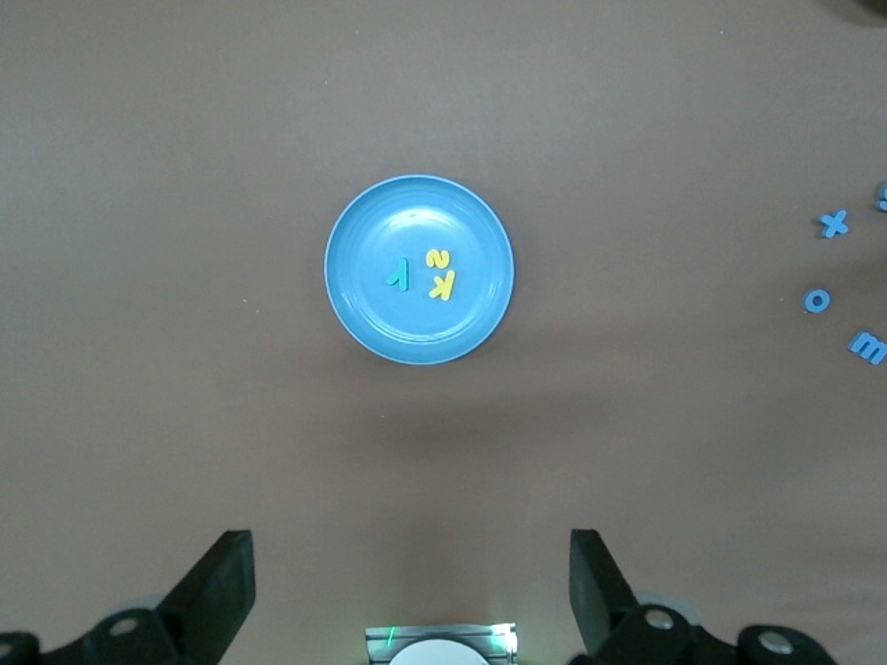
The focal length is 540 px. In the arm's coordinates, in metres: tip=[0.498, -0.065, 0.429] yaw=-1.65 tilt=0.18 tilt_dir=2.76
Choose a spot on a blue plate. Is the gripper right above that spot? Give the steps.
Blue plate: at (420, 262)
Where the gripper would land: (459, 292)
Offset right in the picture: about -0.042 m
Offset up in the picture: about 0.033 m
Picture right, in the arm's axes = (cos(yaw), sin(yaw)) = (cos(-1.65), sin(-1.65)) = (-0.079, -0.997)
Picture up, in the arm's axes = (-sin(yaw), cos(yaw)) = (0.997, -0.079)
Move = offset right * picture right + offset up * picture up = -0.042 * (-0.079, -0.997) + 0.033 * (0.997, -0.079) = (0.036, 0.039) m
New position = tip + move = (0.498, -0.065) + (0.036, 0.039) = (0.534, -0.026) m
Distance to move = sqrt(0.036^2 + 0.039^2) = 0.053 m
Lined up (within 0.02 m)? 0.053 >= 0.02, so no
